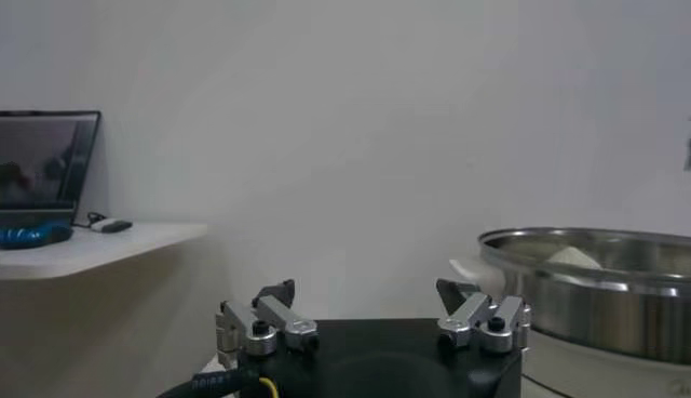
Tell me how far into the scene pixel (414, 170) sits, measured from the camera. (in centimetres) 70.5 centimetres
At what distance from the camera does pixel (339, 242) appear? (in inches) 28.6 inches
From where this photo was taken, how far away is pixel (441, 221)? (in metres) 0.710 metres
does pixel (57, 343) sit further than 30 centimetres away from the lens yes
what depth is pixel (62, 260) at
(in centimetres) 39.3 centimetres
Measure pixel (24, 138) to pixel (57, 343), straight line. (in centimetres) 44.4 centimetres
